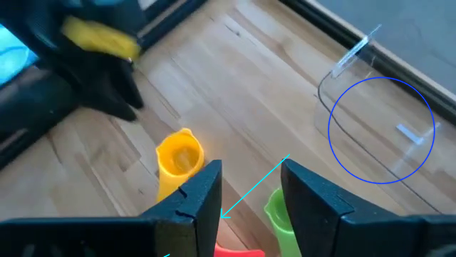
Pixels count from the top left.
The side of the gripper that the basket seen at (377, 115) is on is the right.
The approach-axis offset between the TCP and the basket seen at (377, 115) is 10.4 inches.
